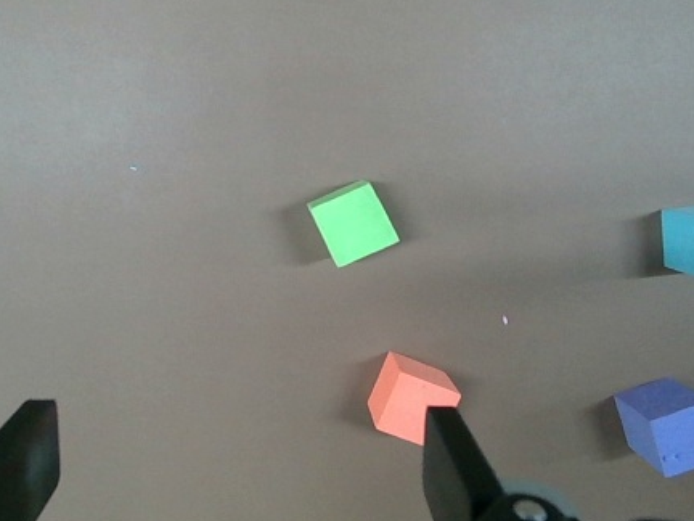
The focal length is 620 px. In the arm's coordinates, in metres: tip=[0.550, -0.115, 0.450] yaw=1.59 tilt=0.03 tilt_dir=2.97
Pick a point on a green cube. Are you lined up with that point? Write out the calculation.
Green cube: at (352, 222)
Spot straight below the gripper: (269, 235)
Offset right in the image ≈ 0.075 m
Offset up in the image ≈ 0.018 m
Image right, in the arm's axes = (cos(yaw), sin(yaw)) = (cos(1.59), sin(1.59)) = (-0.019, 1.000)
Image up, in the arm's axes = (-sin(yaw), cos(yaw)) = (-1.000, -0.019)
Move = offset right × image right + offset up × image up = 0.075 × (-0.019, 1.000) + 0.018 × (-1.000, -0.019) = (-0.019, 0.075) m
New position = tip + move = (0.550, -0.115) + (-0.019, 0.075) = (0.531, -0.040) m
Length of the move = √((-0.019)² + 0.075²) = 0.077 m
Lined up (within 0.02 m)? 0.077 ≥ 0.02, so no
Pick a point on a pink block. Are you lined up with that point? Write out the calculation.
Pink block: at (410, 386)
Spot straight below the gripper: (269, 235)
Offset right in the image ≈ 0.129 m
Offset up in the image ≈ -0.138 m
Image right, in the arm's axes = (cos(yaw), sin(yaw)) = (cos(1.59), sin(1.59)) = (-0.019, 1.000)
Image up, in the arm's axes = (-sin(yaw), cos(yaw)) = (-1.000, -0.019)
Move = offset right × image right + offset up × image up = 0.129 × (-0.019, 1.000) + (-0.138) × (-1.000, -0.019) = (0.136, 0.132) m
New position = tip + move = (0.550, -0.115) + (0.136, 0.132) = (0.686, 0.017) m
Length of the move = √(0.136² + 0.132²) = 0.190 m
Lined up (within 0.02 m)? 0.190 ≥ 0.02, so no
